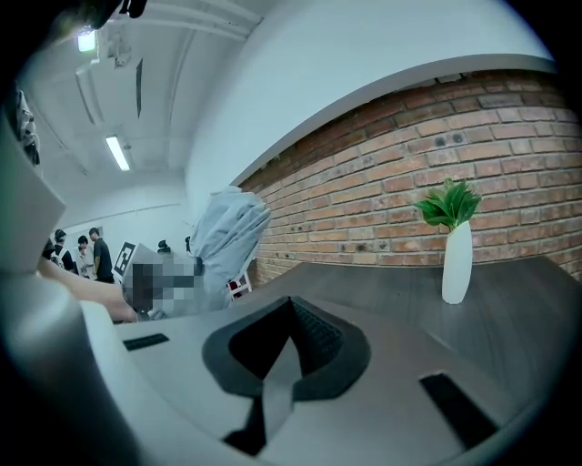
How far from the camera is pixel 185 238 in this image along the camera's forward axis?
10.746 feet

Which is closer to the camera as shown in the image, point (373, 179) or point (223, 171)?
point (373, 179)

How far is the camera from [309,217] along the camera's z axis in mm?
752

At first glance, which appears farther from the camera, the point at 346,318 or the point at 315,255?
the point at 315,255

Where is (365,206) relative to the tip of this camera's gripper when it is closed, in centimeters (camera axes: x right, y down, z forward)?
(31.6, -15.5, 42.9)

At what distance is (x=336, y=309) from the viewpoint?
14.39 inches

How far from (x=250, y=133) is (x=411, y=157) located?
2.876 feet

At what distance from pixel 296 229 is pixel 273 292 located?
1.332 ft

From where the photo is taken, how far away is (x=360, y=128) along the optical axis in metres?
0.464

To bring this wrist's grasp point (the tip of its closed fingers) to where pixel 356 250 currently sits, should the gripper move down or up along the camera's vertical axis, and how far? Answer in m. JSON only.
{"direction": "down", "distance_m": 0.042}

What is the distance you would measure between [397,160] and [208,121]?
201.9 cm

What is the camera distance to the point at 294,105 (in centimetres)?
50.1

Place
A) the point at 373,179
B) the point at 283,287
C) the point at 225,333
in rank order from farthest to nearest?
1. the point at 283,287
2. the point at 373,179
3. the point at 225,333

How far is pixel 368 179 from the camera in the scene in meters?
0.501

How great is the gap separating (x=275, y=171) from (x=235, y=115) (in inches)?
24.15

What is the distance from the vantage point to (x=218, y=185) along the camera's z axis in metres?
1.271

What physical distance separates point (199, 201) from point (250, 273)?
161.2 centimetres

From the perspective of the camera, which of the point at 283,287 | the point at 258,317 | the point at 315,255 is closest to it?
the point at 258,317

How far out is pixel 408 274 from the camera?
40.3 cm

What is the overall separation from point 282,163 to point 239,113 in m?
0.564

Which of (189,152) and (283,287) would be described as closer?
(283,287)

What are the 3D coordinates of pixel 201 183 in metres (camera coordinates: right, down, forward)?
(-1.385, -0.719, 1.827)

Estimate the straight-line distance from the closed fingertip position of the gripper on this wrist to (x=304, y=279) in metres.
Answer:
0.540

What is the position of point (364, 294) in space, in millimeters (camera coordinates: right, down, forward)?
(236, 209, 395)

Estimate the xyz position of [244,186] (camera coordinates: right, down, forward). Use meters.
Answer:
(-0.434, -0.402, 1.182)

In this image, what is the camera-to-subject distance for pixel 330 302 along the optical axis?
0.406 metres

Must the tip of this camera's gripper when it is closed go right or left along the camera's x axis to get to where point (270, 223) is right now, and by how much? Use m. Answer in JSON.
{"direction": "left", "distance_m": 0.151}
